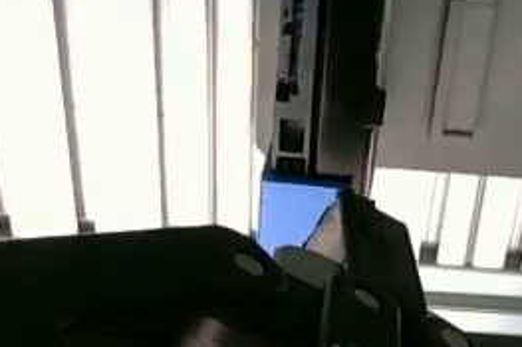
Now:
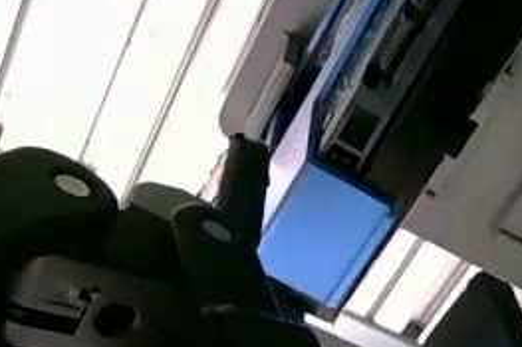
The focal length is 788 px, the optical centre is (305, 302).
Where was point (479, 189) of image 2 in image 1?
[513, 110]
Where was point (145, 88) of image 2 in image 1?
[189, 145]
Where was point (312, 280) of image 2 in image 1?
hidden
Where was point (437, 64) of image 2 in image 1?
[327, 58]
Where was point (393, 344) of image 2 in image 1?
[500, 279]
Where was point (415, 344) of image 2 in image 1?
[521, 272]
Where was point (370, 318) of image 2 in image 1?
[468, 264]
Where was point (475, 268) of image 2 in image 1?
out of view
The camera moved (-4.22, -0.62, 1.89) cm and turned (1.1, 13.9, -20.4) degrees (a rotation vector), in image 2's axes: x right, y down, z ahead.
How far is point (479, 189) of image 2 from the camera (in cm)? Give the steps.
Same point in image 1: (513, 110)
Lens distortion: small
With the camera's turn undone = (513, 110) rotated by (-1.1, -13.9, 20.4) degrees = (369, 181)
Disparity in x = 369 − 479 = -110 px
Pixels from centre = 369 − 305 = 64 px
Depth = (focal length × move right − pixels from centre × move ahead) ÷ disparity = (788 × (-4.22) − 64 × 1.89) ÷ (-110) = (-3325.36 − 120.96) ÷ (-110) = -3446.32 ÷ (-110) = 31.3 cm
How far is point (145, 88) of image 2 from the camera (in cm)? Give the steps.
Same point in image 1: (189, 145)
Lens distortion: small
With the camera's turn undone = (189, 145) rotated by (-1.1, -13.9, 20.4) degrees = (53, 85)
Disparity in x = 53 − 145 = -92 px
Pixels from centre = 53 − 305 = -252 px
Depth = (focal length × move right − pixels from centre × move ahead) ÷ disparity = (788 × (-4.22) − (-252) × 1.89) ÷ (-92) = (-3325.36 − (-476.28)) ÷ (-92) = -2849.08 ÷ (-92) = 31.0 cm
